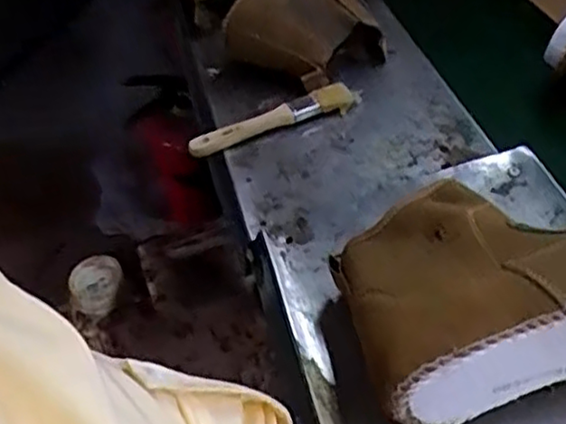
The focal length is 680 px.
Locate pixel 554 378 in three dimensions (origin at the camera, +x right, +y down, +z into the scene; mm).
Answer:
(157, 96, 393)

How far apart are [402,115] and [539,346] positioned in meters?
0.328

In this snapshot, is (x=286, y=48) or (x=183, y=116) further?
(x=183, y=116)

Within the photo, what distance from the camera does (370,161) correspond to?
0.625 m

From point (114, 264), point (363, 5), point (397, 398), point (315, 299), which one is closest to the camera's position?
point (397, 398)

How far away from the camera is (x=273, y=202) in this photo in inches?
23.70

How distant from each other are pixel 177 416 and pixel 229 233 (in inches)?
27.72

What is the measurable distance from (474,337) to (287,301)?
169 mm

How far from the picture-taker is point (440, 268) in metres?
0.408

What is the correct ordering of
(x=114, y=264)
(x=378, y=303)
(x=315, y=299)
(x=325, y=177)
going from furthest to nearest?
1. (x=114, y=264)
2. (x=325, y=177)
3. (x=315, y=299)
4. (x=378, y=303)

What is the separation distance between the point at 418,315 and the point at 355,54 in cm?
41.2

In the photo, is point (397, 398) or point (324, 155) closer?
point (397, 398)

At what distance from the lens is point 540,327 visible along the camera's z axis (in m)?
0.363

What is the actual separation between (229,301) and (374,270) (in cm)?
58.0

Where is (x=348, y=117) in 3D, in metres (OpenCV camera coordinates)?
(0.065, -0.093, 0.675)

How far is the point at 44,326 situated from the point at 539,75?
1.992 ft

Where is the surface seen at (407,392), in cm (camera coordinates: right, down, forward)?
(6.8, 9.9, 37.3)

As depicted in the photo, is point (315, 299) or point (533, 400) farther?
point (315, 299)

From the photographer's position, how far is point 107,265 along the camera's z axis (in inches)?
38.79

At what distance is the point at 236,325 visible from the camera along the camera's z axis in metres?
1.020

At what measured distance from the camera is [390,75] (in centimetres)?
71.3

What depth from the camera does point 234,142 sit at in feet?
2.199

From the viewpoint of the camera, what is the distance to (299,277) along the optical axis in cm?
51.8
